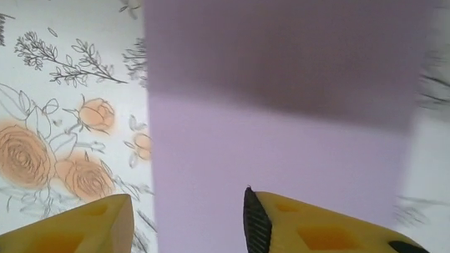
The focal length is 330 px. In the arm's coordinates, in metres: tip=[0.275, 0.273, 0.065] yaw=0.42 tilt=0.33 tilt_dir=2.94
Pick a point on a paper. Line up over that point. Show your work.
Paper: at (276, 134)
Going straight down, the gripper lands at: (222, 134)
Gap right in the image: about 0.023 m
Gap up in the image: about 0.003 m
Image right, in the arm's axes = (cos(yaw), sin(yaw)) = (cos(0.42), sin(0.42)) = (0.913, 0.408)
Image up, in the arm's axes = (-sin(yaw), cos(yaw)) = (-0.408, 0.913)
Move = gap right * image right + gap up * image up = 0.023 * (0.913, 0.408) + 0.003 * (-0.408, 0.913) = (0.020, 0.012) m
New position = tip + move = (0.275, 0.273) + (0.020, 0.012) = (0.295, 0.285) m
Length of the move = sqrt(0.020^2 + 0.012^2) = 0.023 m
Lined up before the move (within 0.02 m)? 0.023 >= 0.02, so no
